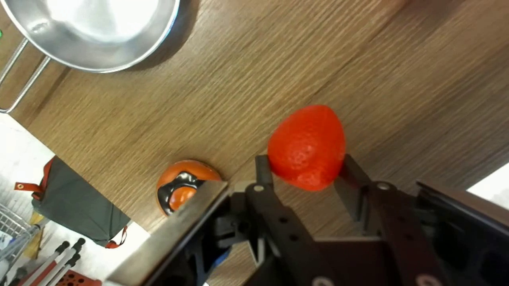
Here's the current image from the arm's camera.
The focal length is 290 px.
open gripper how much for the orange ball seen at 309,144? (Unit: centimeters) 4 cm.
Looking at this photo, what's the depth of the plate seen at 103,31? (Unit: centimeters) 23 cm.
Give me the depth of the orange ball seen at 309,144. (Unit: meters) 0.15 m.
